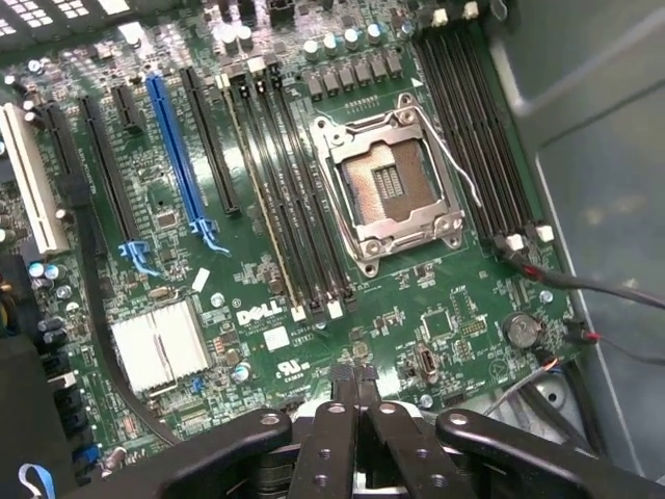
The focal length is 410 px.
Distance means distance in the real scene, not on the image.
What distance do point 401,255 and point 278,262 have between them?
75 mm

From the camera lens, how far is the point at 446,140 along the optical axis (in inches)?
10.15

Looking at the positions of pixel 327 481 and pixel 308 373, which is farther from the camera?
pixel 308 373

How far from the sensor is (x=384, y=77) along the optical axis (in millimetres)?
256

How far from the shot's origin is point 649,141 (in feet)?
0.587

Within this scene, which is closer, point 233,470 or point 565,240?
point 233,470

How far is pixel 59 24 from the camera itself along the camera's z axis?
23.2 cm

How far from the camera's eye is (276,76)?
0.240 metres

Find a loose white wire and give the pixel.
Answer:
(464, 174)

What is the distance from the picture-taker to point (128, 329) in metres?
0.230

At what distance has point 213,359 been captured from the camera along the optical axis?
0.793 ft

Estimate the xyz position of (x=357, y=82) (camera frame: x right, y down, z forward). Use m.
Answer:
(0.016, -0.107, 0.253)

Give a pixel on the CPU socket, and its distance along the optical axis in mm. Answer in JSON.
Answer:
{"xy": [390, 187], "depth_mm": 253}

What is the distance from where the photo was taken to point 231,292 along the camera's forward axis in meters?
0.244

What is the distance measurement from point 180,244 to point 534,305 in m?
0.224

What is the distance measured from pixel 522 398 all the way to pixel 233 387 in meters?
0.191

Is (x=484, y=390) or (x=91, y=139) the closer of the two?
(x=91, y=139)

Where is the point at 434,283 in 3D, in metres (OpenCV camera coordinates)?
(0.064, 0.018, 0.255)

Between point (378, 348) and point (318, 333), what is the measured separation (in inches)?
1.50
